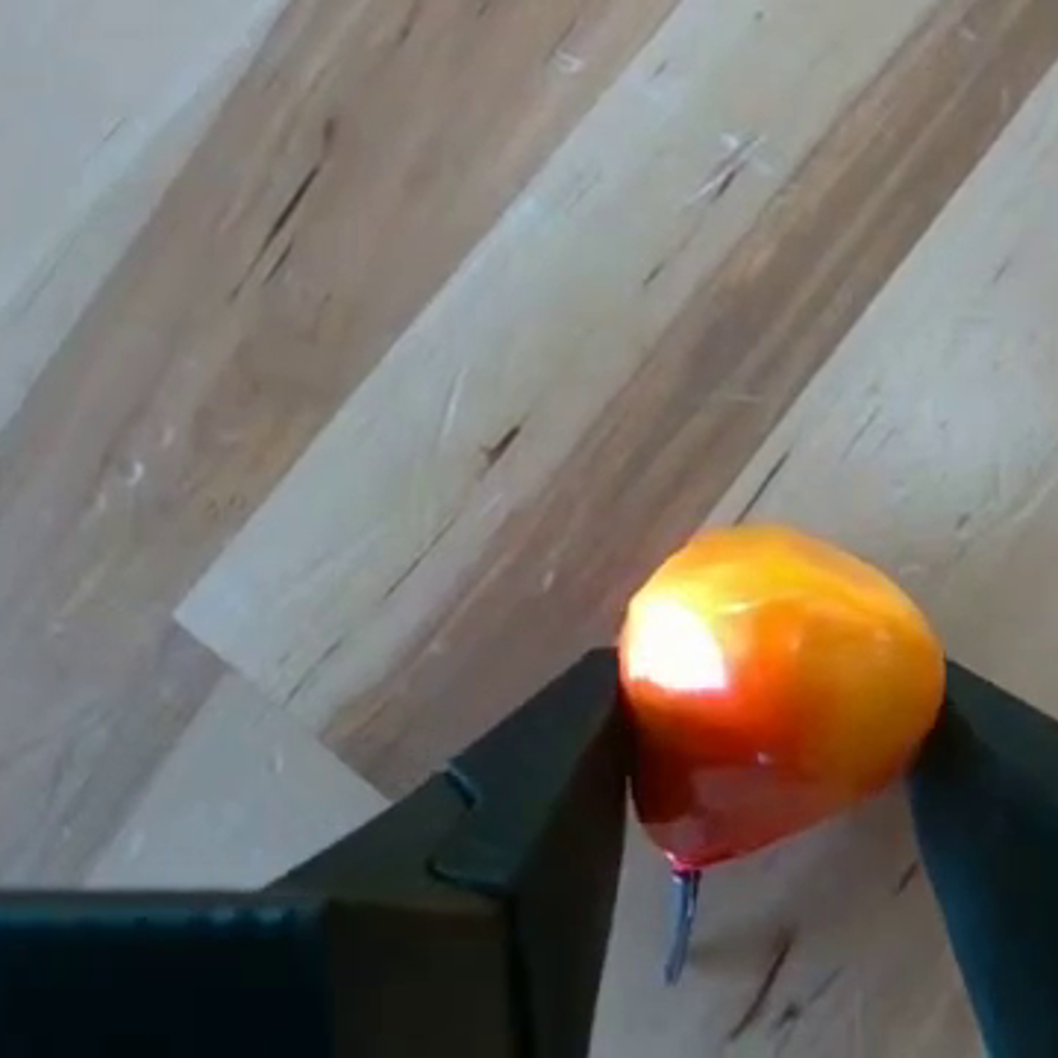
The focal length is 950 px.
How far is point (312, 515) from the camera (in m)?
0.113
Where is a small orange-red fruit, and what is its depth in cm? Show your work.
Location: (780, 692)
Edges: (628, 609), (818, 821)
Span in the image = √((818 - 628)² + (821 - 609)²) = 285 px
Actual span ≈ 2.7 cm
Distance from the camera = focal length · actual span / span in the image = 950 · 2.7 / 285 = 9.0 cm
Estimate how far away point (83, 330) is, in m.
0.117
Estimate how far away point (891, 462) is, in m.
0.111
